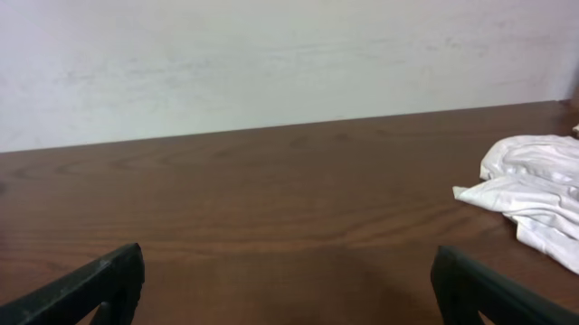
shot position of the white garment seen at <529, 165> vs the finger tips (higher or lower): higher
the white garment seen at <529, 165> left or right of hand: right
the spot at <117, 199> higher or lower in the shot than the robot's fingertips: higher
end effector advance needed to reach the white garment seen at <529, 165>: 10 inches
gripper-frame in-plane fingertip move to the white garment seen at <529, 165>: right by 12 inches, down by 3 inches
